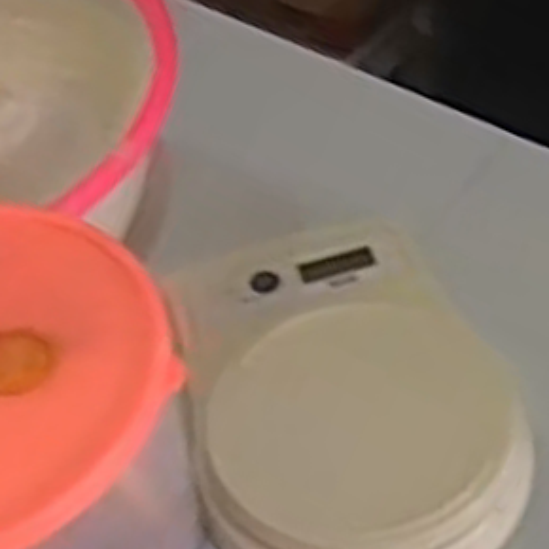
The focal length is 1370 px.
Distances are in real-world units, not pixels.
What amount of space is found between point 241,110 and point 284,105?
2.3cm

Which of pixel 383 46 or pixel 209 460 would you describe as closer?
pixel 209 460

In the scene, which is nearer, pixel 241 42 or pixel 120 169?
pixel 120 169

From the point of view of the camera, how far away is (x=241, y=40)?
68.9cm

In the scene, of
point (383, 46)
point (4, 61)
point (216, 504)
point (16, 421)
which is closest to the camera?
point (16, 421)

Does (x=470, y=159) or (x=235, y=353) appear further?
(x=470, y=159)

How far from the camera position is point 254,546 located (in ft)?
1.828

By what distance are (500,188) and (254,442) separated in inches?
8.23

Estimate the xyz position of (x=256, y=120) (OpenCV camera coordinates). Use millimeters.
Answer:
(-9, -79, 701)

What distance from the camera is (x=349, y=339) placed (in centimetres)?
60.2

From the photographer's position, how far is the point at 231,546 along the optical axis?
557 mm

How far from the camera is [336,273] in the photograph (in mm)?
647

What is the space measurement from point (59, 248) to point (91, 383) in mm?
57

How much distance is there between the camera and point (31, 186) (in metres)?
0.620

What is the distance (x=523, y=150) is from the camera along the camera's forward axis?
2.326 ft

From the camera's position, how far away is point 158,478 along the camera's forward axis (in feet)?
1.778

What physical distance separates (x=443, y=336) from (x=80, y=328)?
0.186 m

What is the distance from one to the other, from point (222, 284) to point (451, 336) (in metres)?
0.113

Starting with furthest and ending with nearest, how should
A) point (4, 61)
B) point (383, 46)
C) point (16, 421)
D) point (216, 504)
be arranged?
point (383, 46) → point (4, 61) → point (216, 504) → point (16, 421)

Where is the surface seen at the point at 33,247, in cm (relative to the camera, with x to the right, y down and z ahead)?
(-8.4, -1.0, 49.3)

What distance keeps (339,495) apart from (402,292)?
103 mm

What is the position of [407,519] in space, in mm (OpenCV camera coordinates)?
(54, 98, 552)

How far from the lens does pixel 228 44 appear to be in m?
0.688
